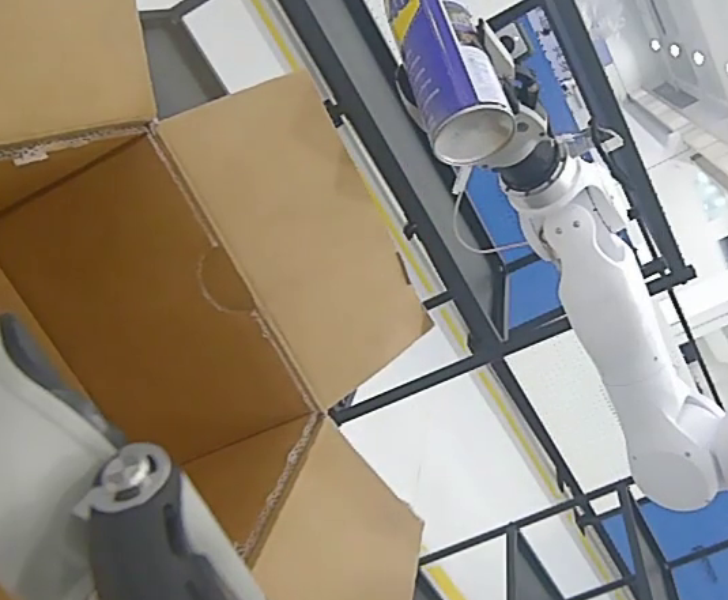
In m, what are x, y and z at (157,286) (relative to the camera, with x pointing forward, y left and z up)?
(0.482, 0.140, 0.010)

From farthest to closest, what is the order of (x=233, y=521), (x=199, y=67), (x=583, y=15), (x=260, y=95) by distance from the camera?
(x=199, y=67) > (x=583, y=15) > (x=260, y=95) > (x=233, y=521)

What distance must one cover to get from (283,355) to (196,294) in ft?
0.24

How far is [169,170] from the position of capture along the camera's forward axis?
1.483ft

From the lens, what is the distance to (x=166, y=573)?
8.1 cm

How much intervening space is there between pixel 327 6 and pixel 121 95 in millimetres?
697

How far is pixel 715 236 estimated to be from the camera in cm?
622.0

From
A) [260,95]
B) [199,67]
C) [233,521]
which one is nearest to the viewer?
[233,521]

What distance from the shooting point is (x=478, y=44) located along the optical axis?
48.2 cm

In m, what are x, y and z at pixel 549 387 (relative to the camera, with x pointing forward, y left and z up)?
(3.438, -0.991, -0.475)

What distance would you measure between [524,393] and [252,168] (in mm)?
3188

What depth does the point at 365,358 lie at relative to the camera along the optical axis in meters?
0.52

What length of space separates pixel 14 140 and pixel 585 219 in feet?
1.53

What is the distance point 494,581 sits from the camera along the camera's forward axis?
8.467 ft

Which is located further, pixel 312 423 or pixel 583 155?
pixel 583 155

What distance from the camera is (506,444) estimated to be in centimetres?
342.9

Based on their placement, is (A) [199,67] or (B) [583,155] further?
(A) [199,67]

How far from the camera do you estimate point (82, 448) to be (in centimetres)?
9.5

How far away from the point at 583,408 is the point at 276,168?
10.745ft

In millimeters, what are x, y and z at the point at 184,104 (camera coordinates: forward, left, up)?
(1268, 324, 359)

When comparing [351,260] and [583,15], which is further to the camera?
[583,15]

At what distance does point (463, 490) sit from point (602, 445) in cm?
118.6

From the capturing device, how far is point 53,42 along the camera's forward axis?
1.136 ft
